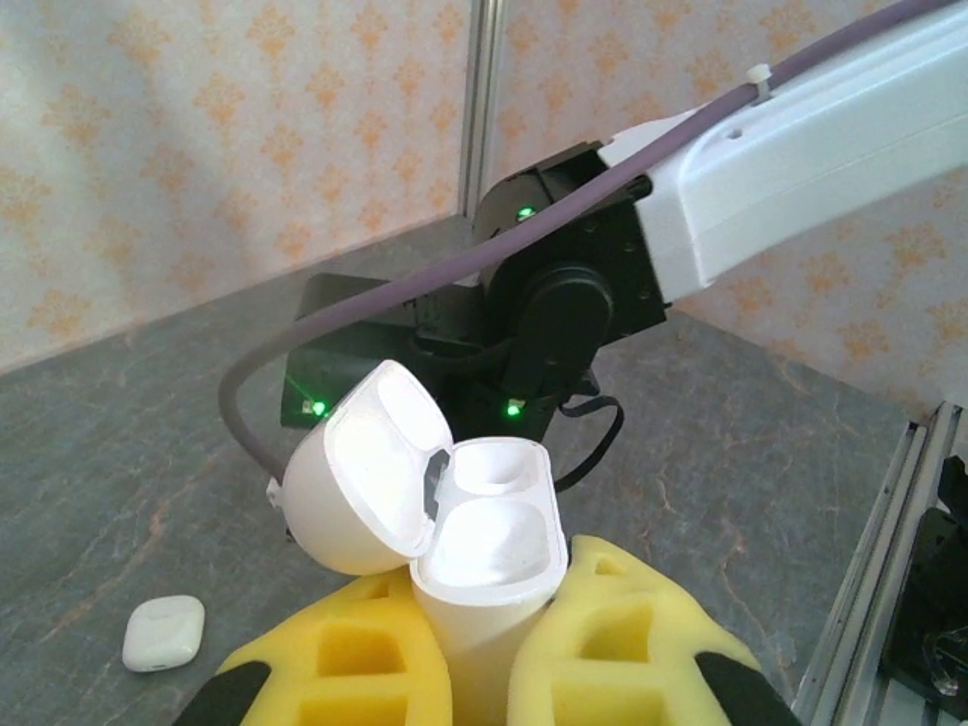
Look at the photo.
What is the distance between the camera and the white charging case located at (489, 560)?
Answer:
8.1 centimeters
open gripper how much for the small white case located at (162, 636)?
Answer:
4.5 centimeters
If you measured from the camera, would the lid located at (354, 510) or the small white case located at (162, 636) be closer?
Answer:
the lid
